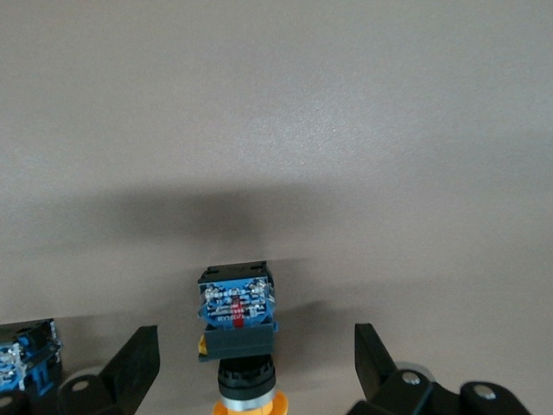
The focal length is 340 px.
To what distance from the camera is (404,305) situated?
0.618 ft

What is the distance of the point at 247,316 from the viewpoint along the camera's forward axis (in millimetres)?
164

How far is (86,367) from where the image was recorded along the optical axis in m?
0.19

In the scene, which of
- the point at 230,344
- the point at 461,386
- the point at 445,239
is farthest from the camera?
the point at 445,239

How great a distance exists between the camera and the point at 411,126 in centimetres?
17.7

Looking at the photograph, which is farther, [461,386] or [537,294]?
[537,294]

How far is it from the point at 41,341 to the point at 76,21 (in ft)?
0.54

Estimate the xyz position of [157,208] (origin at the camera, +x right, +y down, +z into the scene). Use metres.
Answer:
(-0.064, 0.000, 0.177)

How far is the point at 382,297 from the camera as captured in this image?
187 millimetres

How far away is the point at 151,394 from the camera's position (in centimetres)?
18.9

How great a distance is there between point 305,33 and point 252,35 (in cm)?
2.7

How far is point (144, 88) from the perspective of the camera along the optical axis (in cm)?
16.9

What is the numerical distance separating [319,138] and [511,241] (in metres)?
0.12

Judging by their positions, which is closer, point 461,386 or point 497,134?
point 461,386

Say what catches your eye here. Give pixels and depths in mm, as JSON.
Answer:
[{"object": "yellow button", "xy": [238, 332], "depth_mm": 163}]

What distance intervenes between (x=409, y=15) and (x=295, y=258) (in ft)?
0.46

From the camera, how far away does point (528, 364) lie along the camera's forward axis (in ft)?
0.64

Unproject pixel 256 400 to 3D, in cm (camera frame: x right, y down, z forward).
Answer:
(-1.1, 9.6, 16.6)
